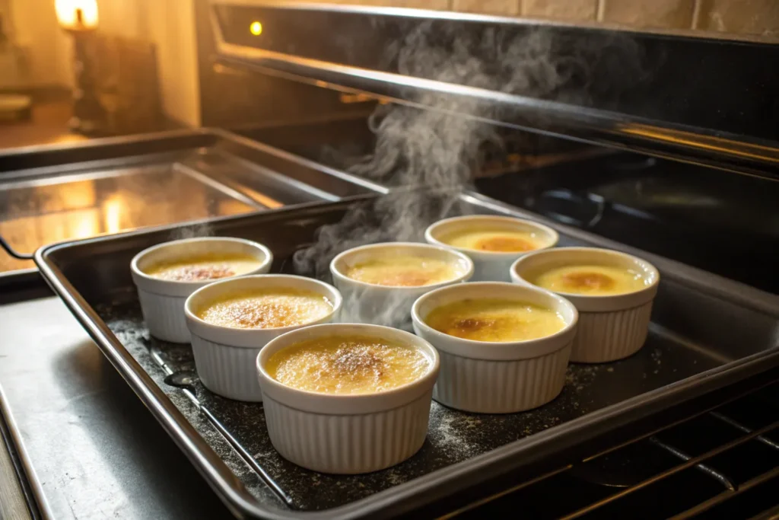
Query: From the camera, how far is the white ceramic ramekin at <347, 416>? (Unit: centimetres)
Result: 57 cm.
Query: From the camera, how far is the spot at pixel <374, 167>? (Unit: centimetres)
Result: 99 cm.
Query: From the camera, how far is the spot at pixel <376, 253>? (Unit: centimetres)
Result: 79 cm.
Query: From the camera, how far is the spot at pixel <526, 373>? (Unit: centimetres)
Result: 62 cm.
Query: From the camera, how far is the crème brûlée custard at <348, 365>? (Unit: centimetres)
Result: 61 cm.
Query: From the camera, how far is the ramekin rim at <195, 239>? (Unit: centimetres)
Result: 78 cm.
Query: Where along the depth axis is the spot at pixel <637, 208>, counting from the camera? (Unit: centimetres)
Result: 82 cm.
